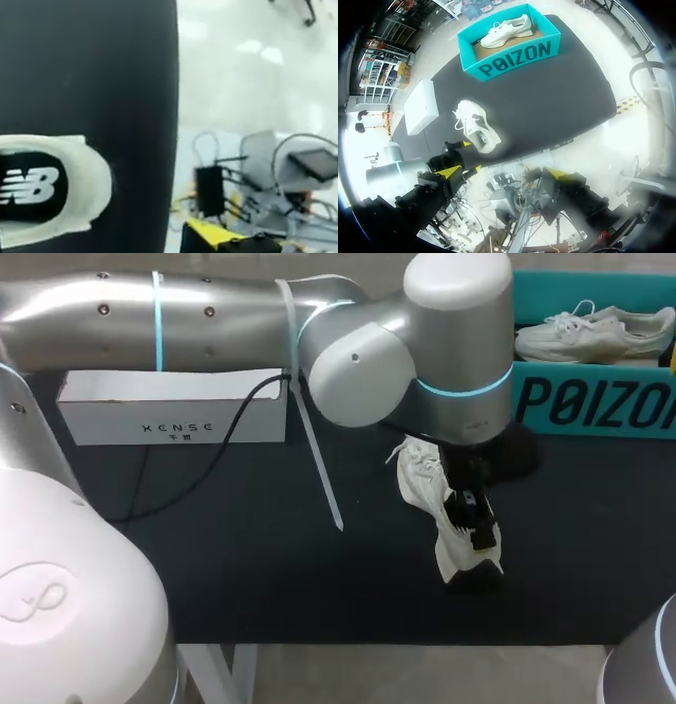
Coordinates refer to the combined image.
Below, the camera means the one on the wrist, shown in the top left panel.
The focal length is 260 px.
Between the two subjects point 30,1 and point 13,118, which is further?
point 30,1

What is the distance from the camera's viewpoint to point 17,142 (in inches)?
6.01

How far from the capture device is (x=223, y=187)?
1.004 meters

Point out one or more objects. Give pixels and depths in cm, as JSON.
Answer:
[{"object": "dark foam insole", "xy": [25, 186], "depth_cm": 18.1}]

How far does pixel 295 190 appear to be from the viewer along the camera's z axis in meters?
0.906

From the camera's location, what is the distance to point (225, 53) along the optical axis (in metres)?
1.287

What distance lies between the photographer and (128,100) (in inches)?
10.46

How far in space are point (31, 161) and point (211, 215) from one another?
2.918ft

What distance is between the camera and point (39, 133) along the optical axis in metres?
0.226

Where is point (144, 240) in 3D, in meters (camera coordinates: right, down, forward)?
(-0.020, 0.117, 0.244)

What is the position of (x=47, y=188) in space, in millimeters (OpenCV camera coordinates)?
(-96, 52, 186)

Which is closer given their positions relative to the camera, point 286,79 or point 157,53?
point 157,53

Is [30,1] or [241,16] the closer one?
[30,1]

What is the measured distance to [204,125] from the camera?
45.50 inches

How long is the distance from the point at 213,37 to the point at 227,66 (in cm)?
16.9

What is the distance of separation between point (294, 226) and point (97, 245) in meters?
0.853

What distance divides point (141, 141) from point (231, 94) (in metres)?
1.054

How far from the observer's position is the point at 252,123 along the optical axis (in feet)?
4.134
